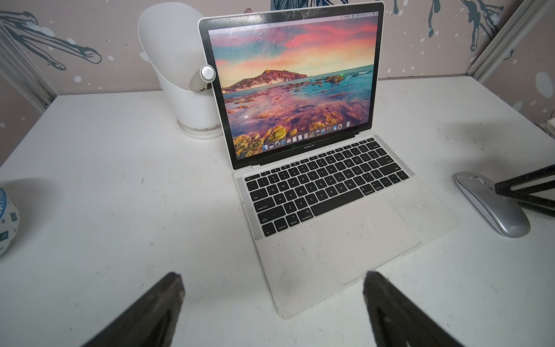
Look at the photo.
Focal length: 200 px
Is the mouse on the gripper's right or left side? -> I'm going with right.
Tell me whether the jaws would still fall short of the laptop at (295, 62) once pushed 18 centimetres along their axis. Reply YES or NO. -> YES
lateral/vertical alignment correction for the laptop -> You'd go 3.3 centimetres to the right and 9.1 centimetres up.
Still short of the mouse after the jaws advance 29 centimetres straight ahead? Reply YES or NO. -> NO
